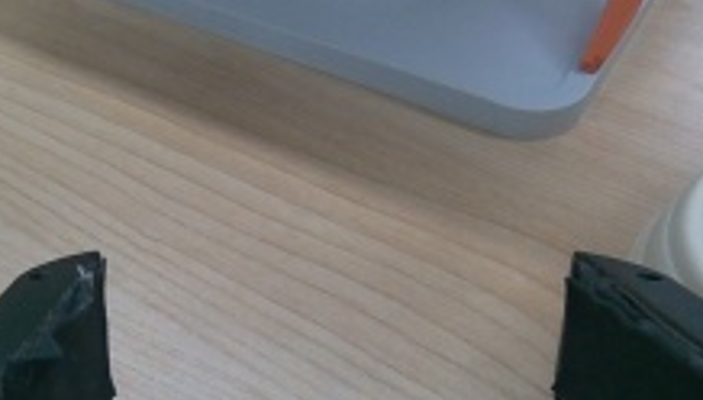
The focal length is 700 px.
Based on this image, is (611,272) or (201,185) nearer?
(611,272)

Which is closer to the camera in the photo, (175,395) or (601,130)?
(175,395)

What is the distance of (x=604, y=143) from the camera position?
0.243 meters

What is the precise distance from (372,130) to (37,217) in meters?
0.116

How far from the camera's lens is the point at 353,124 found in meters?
0.250

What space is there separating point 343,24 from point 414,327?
0.452 feet

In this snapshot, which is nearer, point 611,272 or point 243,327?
point 611,272

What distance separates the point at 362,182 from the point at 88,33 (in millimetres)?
144

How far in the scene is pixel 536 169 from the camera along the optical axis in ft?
0.768

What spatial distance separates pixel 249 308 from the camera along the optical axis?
0.637ft

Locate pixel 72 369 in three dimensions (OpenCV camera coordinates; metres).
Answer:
(-0.033, 0.020, 0.079)

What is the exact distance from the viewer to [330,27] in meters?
0.279

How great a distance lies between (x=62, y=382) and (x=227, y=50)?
221 mm

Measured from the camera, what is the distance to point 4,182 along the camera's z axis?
22.8cm

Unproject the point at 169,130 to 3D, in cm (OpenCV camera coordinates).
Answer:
(-6.5, -2.5, 24.7)

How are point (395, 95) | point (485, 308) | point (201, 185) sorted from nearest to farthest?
point (485, 308) < point (201, 185) < point (395, 95)

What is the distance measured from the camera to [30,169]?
23.2 cm

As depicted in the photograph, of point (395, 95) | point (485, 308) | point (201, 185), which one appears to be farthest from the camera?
point (395, 95)

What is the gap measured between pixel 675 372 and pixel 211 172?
176 mm

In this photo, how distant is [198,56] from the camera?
0.278 metres

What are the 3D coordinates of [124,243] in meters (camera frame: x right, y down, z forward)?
(-0.070, 0.013, 0.210)

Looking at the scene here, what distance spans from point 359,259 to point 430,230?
0.024 m

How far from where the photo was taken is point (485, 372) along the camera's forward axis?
0.595ft
